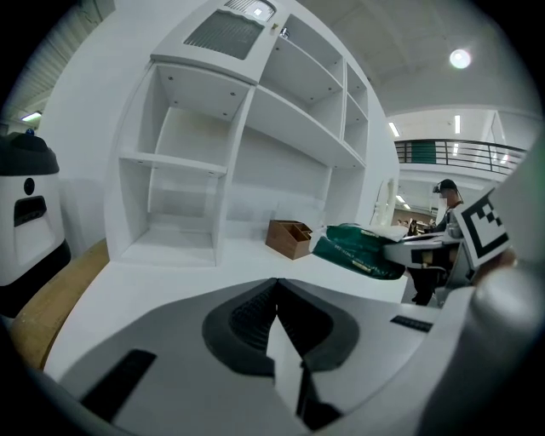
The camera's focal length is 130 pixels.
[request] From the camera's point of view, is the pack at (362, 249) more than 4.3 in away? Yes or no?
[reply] Yes.
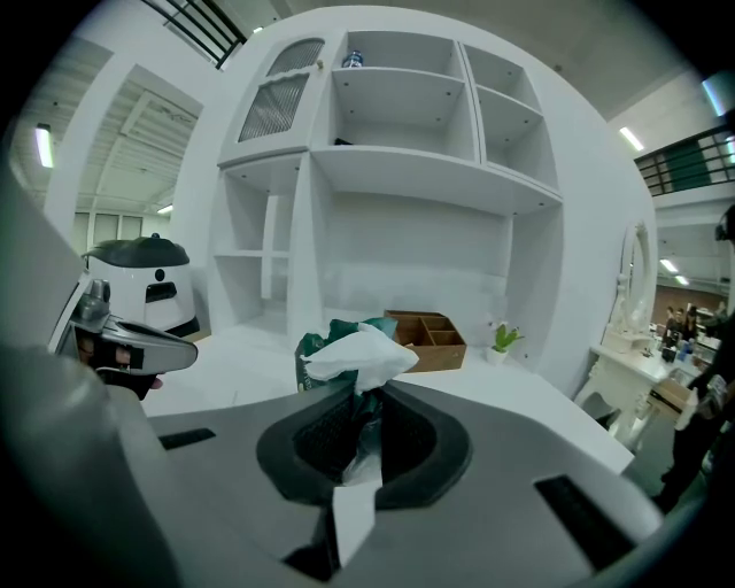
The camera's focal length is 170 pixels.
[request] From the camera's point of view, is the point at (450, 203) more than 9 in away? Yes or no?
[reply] Yes.
